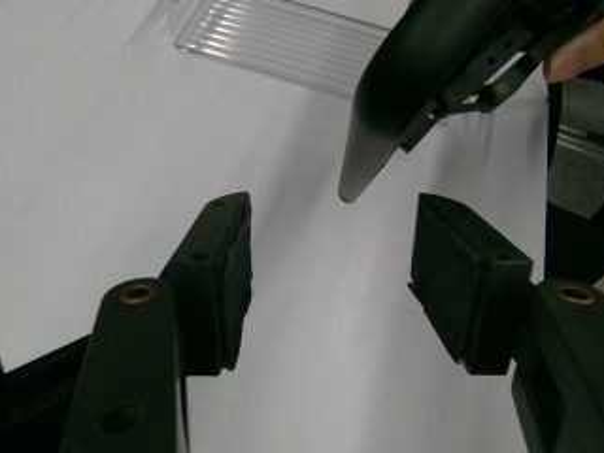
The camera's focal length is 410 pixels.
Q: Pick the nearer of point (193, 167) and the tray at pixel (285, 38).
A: point (193, 167)
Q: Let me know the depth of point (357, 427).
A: 234 mm
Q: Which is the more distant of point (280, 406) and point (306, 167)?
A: point (306, 167)
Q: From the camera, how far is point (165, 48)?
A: 360 mm
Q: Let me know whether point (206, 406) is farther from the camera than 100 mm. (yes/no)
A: yes
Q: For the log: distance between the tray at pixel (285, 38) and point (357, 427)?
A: 327 mm
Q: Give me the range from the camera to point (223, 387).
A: 237 mm
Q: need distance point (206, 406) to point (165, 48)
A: 296 mm
